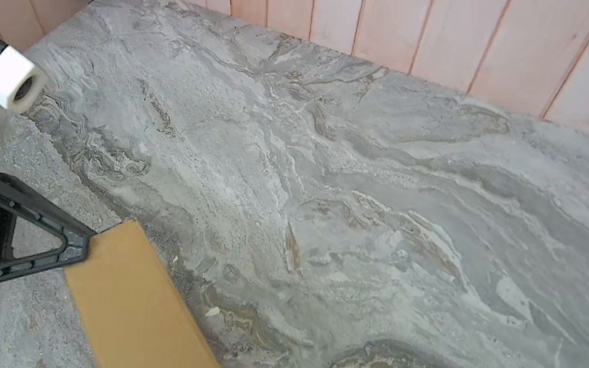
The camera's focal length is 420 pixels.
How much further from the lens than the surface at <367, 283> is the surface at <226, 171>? 67 mm
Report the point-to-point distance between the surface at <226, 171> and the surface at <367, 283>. 184 mm
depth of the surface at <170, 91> 550 mm
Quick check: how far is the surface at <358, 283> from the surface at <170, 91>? 332 mm
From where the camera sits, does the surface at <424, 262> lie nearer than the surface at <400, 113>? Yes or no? yes
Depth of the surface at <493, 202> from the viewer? 467 mm
